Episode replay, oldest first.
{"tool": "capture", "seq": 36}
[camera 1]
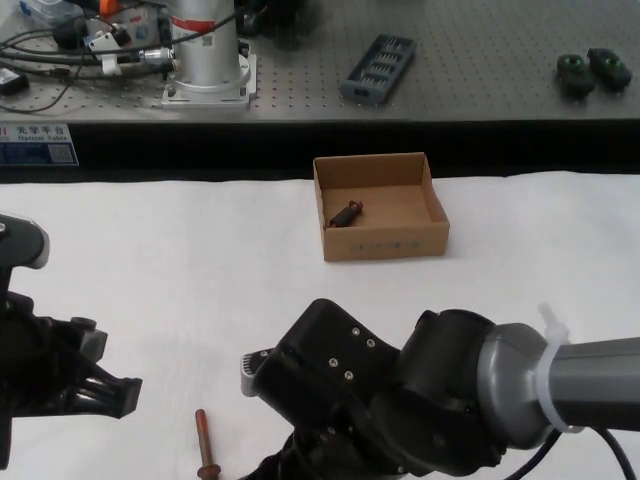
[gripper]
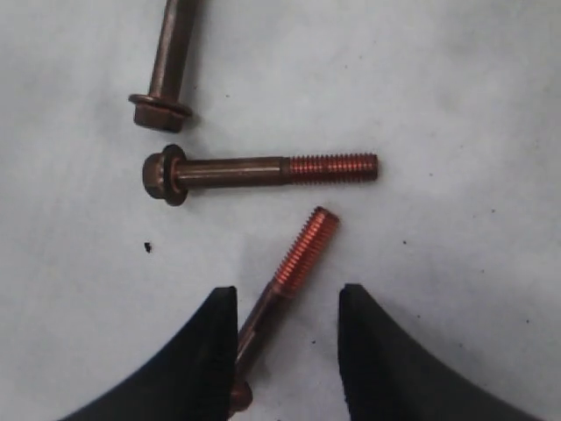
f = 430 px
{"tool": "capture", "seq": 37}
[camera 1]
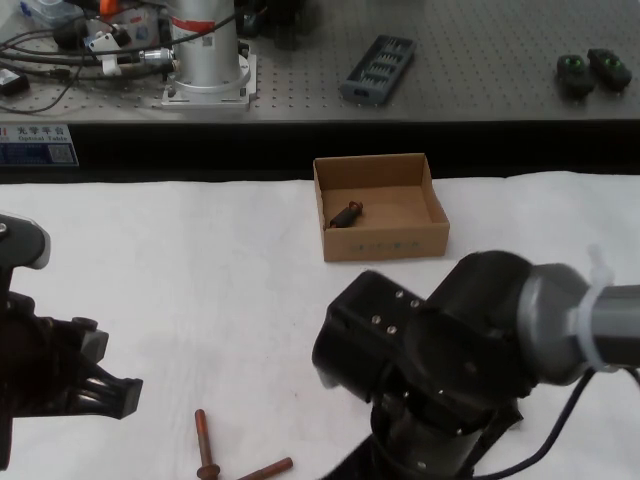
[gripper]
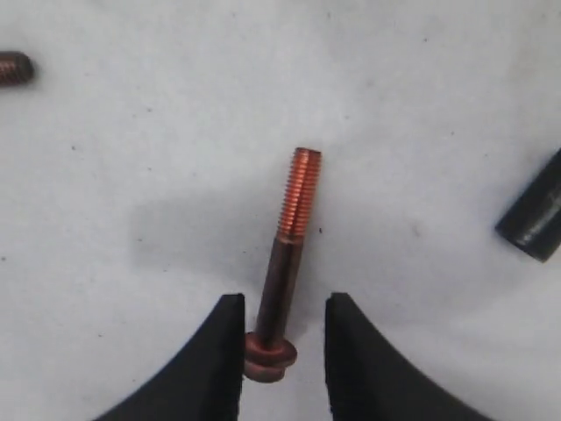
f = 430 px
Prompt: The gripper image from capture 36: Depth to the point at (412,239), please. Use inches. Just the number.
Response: 5.3

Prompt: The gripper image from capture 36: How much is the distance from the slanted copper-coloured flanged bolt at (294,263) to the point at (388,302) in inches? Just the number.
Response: 1.3

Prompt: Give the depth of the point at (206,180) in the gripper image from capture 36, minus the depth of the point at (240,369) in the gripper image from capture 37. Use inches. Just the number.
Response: 1.7

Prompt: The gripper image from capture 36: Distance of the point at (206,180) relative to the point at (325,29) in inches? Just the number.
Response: 2.4

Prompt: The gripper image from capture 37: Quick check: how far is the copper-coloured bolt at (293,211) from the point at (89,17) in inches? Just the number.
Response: 3.3

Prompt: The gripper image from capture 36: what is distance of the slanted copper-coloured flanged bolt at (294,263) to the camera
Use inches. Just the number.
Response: 5.3

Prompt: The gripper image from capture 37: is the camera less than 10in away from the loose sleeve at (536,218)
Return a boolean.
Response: true

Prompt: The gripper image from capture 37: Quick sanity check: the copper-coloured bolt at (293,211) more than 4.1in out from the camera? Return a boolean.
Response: true

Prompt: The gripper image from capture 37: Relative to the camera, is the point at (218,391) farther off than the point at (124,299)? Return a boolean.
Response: false

